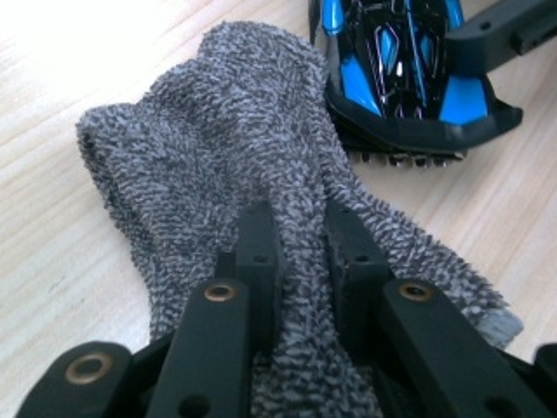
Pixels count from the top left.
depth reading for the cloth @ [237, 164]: 9.9 cm
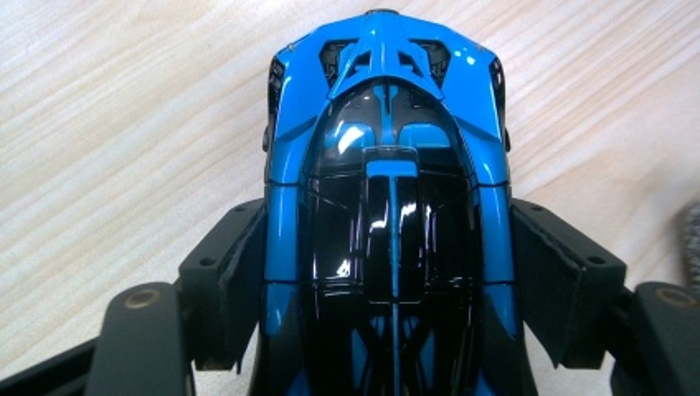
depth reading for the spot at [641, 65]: 14.0 cm
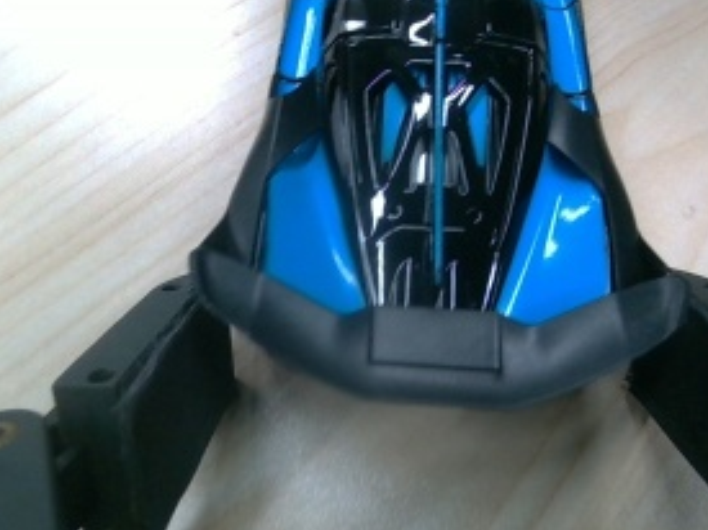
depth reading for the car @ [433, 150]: 8.0 cm
